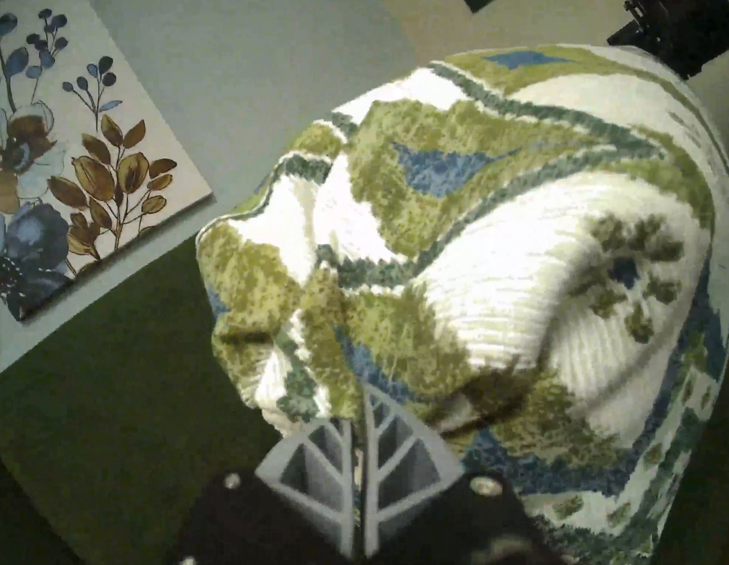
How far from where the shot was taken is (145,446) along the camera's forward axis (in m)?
0.50

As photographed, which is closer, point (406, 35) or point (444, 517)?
point (444, 517)

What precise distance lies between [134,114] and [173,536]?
1.03 meters

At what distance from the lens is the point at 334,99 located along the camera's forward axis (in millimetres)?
1346

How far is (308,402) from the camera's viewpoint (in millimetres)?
123

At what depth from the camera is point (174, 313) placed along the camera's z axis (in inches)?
23.86

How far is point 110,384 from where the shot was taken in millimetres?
523

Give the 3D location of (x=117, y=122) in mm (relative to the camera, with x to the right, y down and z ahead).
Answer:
(-669, -446, 897)

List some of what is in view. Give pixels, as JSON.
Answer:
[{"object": "fabric", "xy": [475, 263]}]

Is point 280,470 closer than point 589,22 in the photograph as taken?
Yes

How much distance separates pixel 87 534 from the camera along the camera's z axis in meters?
0.43

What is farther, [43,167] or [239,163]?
[239,163]

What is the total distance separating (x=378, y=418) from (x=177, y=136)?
116.0 cm

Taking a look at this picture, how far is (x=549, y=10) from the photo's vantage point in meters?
1.19

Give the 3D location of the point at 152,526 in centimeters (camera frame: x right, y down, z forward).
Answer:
(-32.7, 37.1, 46.6)

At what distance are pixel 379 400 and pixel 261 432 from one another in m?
0.54

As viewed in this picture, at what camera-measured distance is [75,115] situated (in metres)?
0.83

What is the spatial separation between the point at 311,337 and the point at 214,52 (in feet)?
4.33
